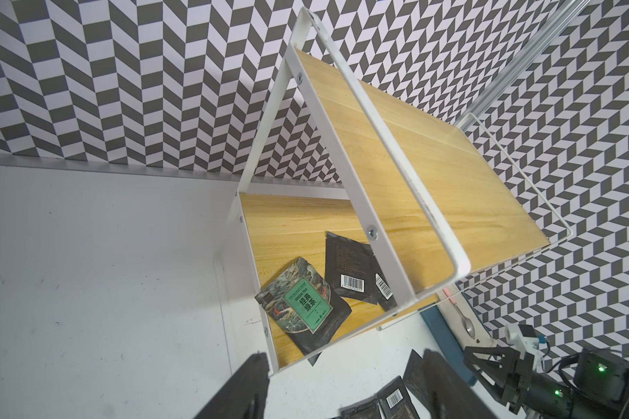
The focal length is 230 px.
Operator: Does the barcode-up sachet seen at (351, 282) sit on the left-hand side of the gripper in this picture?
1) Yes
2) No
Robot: 2
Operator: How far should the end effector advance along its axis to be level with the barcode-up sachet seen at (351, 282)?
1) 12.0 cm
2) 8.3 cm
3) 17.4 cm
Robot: 3
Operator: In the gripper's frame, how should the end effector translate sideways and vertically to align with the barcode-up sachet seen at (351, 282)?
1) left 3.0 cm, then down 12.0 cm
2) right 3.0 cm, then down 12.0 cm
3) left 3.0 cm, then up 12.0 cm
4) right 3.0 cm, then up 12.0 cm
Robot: 2
